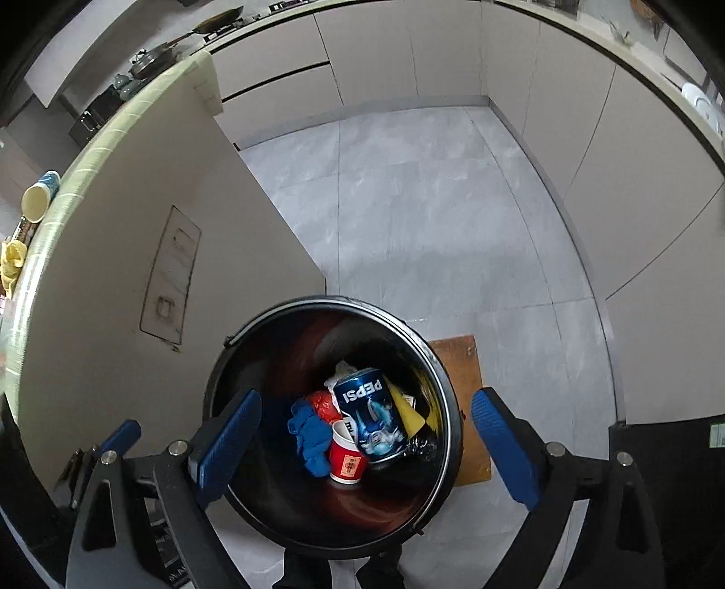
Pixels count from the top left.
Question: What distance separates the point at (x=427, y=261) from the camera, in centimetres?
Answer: 98.4

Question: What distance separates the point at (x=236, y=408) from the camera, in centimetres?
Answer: 9.0

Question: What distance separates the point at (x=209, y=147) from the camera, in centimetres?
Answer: 37.5

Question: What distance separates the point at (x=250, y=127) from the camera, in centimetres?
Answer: 136.8

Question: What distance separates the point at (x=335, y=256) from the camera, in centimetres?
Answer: 106.6

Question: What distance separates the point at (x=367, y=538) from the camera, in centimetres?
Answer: 17.9

